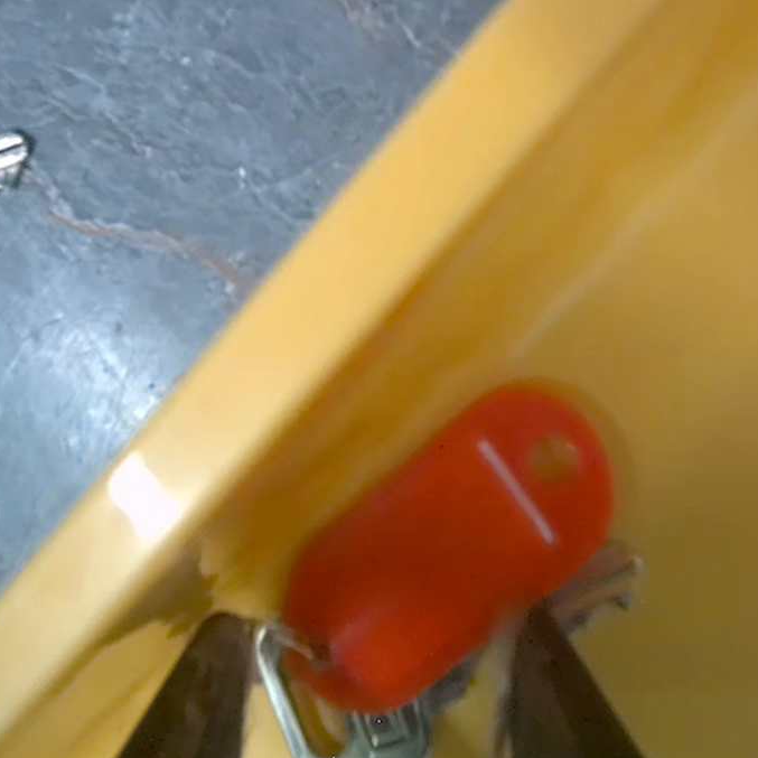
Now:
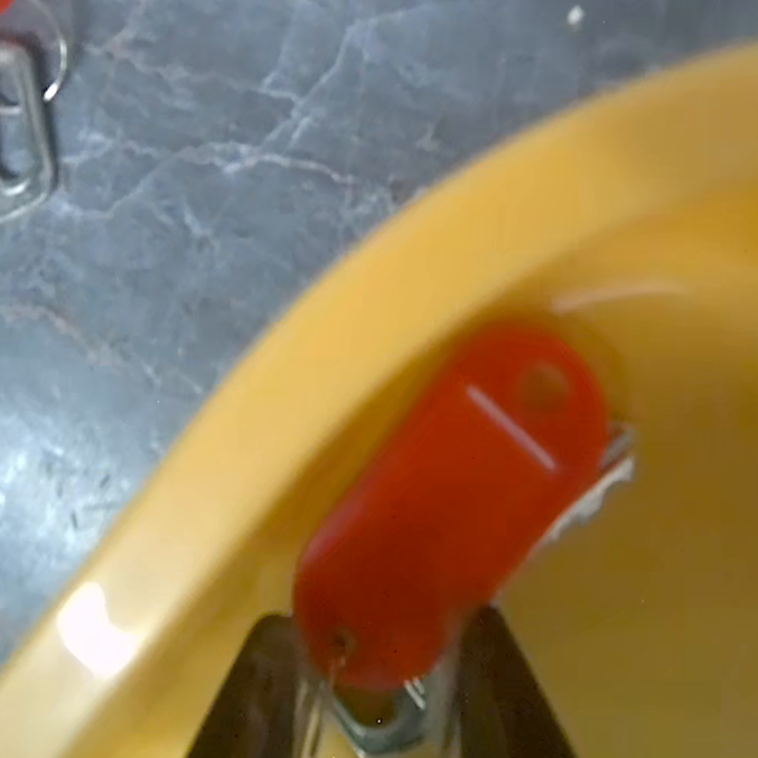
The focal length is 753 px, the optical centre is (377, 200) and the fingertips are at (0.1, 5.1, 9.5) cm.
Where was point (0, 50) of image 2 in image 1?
out of view
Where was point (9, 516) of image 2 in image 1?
[253, 171]
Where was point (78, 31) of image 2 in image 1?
out of view
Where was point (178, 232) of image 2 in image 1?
out of view
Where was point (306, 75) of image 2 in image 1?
out of view
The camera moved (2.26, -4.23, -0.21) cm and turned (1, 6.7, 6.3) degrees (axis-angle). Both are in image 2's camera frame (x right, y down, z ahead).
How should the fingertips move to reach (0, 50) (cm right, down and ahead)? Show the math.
In image 1: out of view, so can't triangulate
Depth: about 10.7 cm
Right of the camera = (x - centre x) * depth / focal length = (0 - 377) * 10.7 / 753 = -5.4 cm
Down from the camera = (y - centre y) * depth / focal length = (50 - 200) * 10.7 / 753 = -2.1 cm
From the fingertips = (right, down, depth) - fingertips = (-5.4, -2.1, 10.7) - (0.1, 5.1, 9.5) = (-5.5, -7.2, 1.2) cm
Is that point where the fingertips would close? no
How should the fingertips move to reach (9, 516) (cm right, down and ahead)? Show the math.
In image 1: (253, 171)
Lens distortion: small
Corrected for the turn = (253, 171) rotated by (-1, -6.7, -6.3) degrees = (159, 203)
Disparity in y = 203 - 516 = -313 px
Pixels from centre = 203 - 200 = 3 px
Depth = (focal length * move down - pixels from centre * move ahead) / disparity = (753 * (-4.23) - 3 * (-0.21)) / (-313) = (-3185.19 - (-0.63)) / (-313) = -3184.56 / (-313) = 10.2 cm
Right of the camera: about -5.0 cm
Down from the camera: about 4.0 cm
From the fingertips = (right, down, depth) - fingertips = (-5.0, 4.0, 10.2) - (0.1, 5.1, 9.5) = (-5.1, -1.1, 0.7) cm
Is that point where the fingertips would close? no
